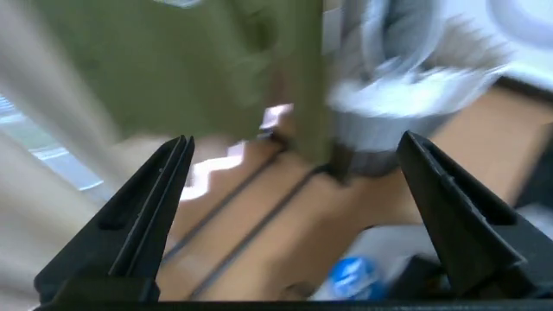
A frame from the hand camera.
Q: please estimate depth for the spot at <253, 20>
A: about 17.6 in
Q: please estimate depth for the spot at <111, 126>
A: about 26.6 in
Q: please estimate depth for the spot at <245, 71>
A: about 20.0 in
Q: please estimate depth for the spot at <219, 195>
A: about 41.7 in
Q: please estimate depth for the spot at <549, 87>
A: about 41.1 in
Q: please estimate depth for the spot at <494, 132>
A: about 42.1 in
